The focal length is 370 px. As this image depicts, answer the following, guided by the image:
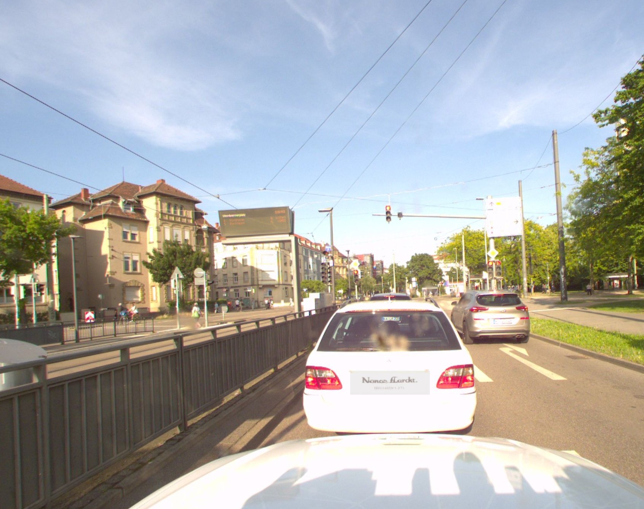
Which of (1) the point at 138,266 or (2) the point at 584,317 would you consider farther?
(1) the point at 138,266

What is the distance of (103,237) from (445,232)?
1619 inches

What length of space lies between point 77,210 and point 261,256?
31.7m

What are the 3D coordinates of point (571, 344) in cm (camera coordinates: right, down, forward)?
(658, 230, 855)

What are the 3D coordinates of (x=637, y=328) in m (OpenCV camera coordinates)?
(9.58, 2.17, 9.52)

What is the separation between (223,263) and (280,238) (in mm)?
78166

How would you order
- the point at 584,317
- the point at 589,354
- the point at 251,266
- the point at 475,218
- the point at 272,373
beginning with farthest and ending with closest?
the point at 251,266 → the point at 475,218 → the point at 584,317 → the point at 589,354 → the point at 272,373

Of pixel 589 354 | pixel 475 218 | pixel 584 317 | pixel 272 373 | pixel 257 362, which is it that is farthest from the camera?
pixel 475 218

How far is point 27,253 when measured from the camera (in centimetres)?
3480

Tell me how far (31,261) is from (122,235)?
20632 millimetres

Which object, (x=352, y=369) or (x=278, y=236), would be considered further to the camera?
(x=278, y=236)

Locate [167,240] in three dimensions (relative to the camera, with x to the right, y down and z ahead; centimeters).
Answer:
(-1947, -146, 5367)

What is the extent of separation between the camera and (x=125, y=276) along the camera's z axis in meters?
50.8

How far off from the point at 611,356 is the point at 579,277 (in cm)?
8002

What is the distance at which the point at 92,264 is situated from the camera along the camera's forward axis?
51.3 m

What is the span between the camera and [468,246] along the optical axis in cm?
6426

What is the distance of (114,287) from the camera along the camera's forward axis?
163 ft

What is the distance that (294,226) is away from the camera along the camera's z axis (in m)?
9.36

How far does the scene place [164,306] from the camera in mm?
51919

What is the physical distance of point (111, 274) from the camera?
49.5 metres

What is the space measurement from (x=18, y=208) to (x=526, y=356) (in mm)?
40940

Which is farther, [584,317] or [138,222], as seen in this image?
[138,222]

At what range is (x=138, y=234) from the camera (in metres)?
52.9
